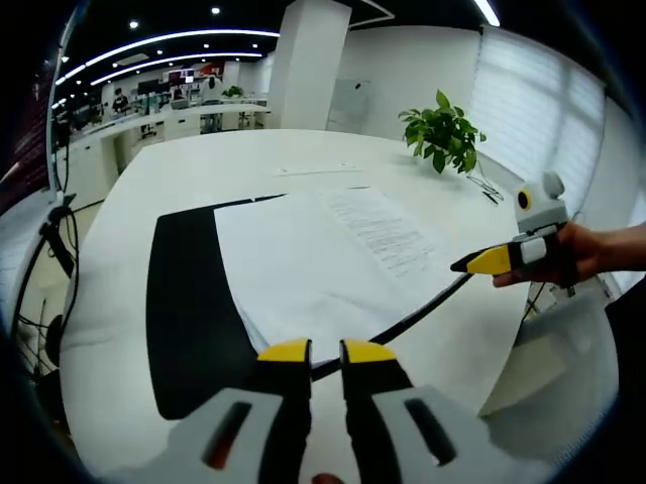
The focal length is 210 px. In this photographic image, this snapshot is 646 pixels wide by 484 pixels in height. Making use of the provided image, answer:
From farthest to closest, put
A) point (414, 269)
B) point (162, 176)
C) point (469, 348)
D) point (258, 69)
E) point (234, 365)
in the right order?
point (258, 69) > point (162, 176) > point (414, 269) > point (469, 348) > point (234, 365)

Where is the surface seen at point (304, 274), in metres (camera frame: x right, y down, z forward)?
(-0.025, 0.039, 0.254)

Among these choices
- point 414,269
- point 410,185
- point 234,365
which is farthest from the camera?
point 410,185

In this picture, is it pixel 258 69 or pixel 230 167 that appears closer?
pixel 230 167

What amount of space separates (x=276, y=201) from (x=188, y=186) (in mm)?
219

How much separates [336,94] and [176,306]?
3846 millimetres

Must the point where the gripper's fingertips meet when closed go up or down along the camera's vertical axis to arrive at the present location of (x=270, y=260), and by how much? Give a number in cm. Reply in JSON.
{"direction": "up", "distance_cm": 3.5}

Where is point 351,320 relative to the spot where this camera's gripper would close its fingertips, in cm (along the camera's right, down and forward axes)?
(2.4, 2.4, 9.8)

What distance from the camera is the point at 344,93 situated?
286.6cm

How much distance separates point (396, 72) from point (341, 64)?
122.9cm

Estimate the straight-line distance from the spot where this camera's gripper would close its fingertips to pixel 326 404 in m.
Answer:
0.087

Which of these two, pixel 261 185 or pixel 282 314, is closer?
pixel 282 314

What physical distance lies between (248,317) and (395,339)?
15.8 cm

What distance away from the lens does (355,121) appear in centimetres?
300.8

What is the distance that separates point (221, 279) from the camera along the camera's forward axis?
0.228 m

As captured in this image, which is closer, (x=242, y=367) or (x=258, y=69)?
(x=242, y=367)

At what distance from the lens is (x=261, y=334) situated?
18.5cm

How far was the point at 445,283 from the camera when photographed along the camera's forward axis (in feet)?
0.897

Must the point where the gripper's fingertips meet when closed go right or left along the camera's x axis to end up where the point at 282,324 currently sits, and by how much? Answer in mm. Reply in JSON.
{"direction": "left", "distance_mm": 47}

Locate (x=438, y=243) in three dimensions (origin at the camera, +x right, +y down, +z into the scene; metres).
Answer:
(0.212, 0.002, 0.359)

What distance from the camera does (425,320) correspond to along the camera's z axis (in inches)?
9.15

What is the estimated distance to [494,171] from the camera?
1694 mm

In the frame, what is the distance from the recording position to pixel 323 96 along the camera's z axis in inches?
98.41

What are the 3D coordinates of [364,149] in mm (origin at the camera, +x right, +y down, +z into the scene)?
(177, -414, 879)

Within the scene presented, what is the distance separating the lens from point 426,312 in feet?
0.795

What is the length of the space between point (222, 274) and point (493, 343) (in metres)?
0.378

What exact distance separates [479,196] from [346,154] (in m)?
0.654
